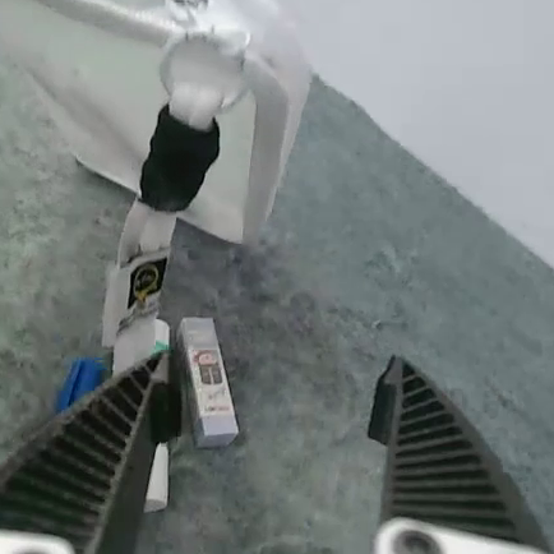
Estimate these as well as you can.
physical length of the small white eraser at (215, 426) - 5.9 cm.
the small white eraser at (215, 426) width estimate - 1.8 cm.
